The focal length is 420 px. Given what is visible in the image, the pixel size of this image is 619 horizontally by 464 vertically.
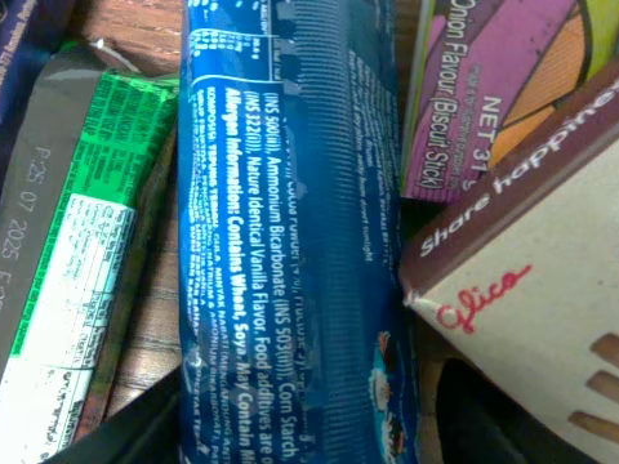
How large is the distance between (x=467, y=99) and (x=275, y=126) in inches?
1.56

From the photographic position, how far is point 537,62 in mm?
77

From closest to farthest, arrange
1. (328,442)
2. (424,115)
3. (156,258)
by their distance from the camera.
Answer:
(328,442) → (424,115) → (156,258)

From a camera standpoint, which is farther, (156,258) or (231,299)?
(156,258)

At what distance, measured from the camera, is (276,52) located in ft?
0.212

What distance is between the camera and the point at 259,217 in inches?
2.43

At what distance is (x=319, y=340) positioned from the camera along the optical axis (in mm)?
61

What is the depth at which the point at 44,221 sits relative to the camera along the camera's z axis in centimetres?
8.5

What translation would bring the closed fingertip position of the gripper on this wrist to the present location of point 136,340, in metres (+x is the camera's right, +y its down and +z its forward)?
(-0.044, -0.007, 0.008)

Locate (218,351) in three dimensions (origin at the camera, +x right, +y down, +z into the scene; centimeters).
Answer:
(-1.3, 1.7, 6.1)

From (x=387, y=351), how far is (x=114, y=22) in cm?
10.9

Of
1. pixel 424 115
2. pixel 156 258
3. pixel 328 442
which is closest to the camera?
pixel 328 442

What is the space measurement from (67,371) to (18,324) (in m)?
0.013

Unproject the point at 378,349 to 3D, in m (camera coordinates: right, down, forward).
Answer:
(0.011, 0.019, 0.067)

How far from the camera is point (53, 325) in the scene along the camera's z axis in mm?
82

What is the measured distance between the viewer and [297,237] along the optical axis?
0.204ft

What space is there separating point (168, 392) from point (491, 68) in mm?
85

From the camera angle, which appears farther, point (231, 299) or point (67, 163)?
point (67, 163)

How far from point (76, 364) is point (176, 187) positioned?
4.5cm

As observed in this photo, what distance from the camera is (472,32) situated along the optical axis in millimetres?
78

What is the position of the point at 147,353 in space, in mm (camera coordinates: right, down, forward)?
(-40, 30, 103)

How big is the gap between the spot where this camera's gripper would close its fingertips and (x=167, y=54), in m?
0.092

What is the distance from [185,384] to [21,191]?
0.055 meters

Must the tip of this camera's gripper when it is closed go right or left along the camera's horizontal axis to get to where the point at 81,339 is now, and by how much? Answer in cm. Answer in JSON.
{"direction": "left", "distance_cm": 4.7}

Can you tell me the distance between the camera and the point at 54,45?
3.90 inches

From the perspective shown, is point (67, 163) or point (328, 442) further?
point (67, 163)
